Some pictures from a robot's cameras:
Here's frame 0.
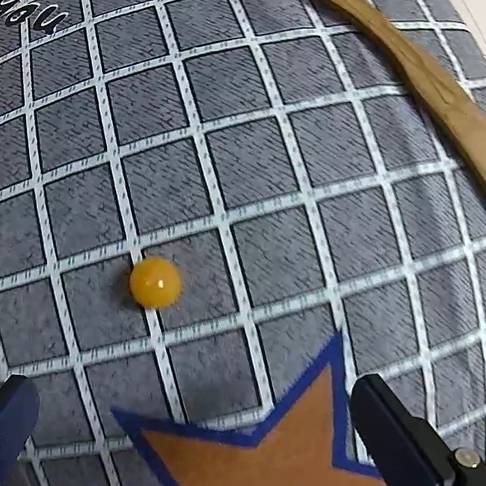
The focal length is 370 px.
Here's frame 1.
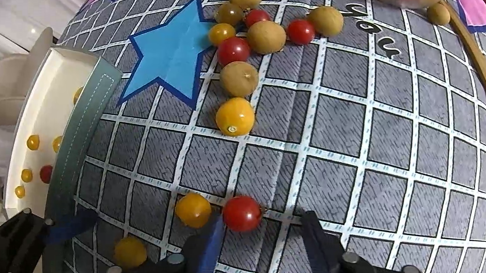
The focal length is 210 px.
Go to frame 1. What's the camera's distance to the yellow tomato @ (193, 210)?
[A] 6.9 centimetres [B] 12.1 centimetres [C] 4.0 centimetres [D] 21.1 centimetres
B
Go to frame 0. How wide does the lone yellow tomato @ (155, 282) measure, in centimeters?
2.2 centimetres.
